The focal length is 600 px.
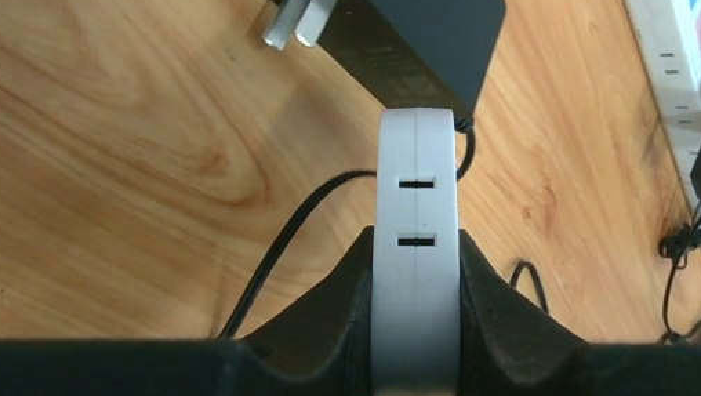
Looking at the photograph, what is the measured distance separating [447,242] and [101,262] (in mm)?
79

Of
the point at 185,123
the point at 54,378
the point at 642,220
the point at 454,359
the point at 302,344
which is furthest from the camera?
the point at 642,220

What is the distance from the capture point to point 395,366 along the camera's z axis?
10.8 cm

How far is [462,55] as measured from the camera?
0.557 ft

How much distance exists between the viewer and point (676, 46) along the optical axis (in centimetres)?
30.8

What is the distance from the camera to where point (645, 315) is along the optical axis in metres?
0.371

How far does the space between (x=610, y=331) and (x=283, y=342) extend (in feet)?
1.007

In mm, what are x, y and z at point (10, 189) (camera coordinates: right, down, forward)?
(-68, -2, 128)

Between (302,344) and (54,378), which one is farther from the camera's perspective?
(302,344)

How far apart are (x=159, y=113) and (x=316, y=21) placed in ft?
0.142

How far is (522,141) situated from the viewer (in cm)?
25.3

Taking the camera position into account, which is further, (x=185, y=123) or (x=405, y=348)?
(x=185, y=123)

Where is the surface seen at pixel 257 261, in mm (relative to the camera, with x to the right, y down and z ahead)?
(-25, 17, 169)

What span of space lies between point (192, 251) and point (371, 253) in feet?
0.178

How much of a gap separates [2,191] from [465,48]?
0.120 meters

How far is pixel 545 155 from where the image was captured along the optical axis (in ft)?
0.880

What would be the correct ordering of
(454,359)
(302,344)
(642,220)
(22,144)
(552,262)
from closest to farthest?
(302,344), (454,359), (22,144), (552,262), (642,220)

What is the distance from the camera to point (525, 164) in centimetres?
25.6

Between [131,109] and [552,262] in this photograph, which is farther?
[552,262]

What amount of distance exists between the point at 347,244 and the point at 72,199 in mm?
82

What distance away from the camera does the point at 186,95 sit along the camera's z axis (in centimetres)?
15.0

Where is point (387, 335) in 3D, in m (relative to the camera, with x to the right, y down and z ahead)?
(0.007, 0.025, 0.109)

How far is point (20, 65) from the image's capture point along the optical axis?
12.6 centimetres
